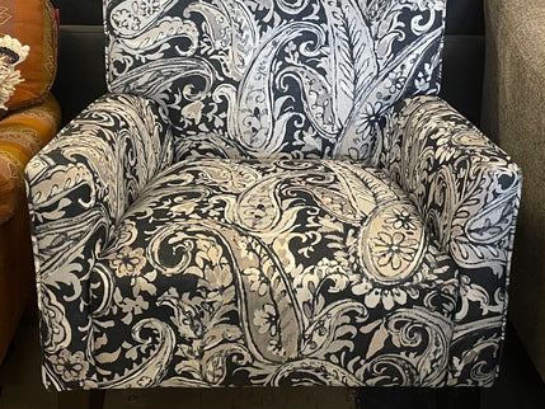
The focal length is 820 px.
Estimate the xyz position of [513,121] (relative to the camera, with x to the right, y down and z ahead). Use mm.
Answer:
(458, -158, 1528)

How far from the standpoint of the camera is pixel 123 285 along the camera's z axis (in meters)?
1.24

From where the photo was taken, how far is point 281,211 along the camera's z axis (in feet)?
4.48

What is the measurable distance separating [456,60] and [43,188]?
1083mm

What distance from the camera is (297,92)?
1.66 meters

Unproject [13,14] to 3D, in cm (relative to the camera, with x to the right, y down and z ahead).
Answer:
(-51, -37, 159)

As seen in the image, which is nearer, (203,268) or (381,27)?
(203,268)

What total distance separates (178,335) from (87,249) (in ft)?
0.63

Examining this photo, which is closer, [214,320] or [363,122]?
[214,320]

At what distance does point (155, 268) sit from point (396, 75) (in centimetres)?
71

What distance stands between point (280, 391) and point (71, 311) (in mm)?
626

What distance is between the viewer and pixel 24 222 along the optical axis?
1.60 metres

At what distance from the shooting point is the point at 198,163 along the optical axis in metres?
1.61

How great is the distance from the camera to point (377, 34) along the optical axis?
1656mm

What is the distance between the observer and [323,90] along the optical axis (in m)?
1.66

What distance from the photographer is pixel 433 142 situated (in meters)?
1.40

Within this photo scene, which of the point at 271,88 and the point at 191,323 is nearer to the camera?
the point at 191,323

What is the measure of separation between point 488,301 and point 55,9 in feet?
3.41

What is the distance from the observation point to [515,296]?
1533mm

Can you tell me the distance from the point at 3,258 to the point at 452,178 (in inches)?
30.7

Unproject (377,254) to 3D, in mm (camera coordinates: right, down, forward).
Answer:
(163, 75, 1270)
